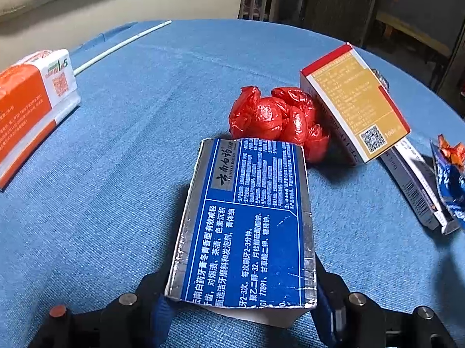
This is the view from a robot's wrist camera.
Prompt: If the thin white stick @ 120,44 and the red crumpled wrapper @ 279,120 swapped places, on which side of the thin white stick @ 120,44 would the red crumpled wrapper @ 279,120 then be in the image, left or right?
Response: left

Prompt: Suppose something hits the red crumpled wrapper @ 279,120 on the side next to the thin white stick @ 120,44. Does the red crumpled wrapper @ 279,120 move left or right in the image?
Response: right

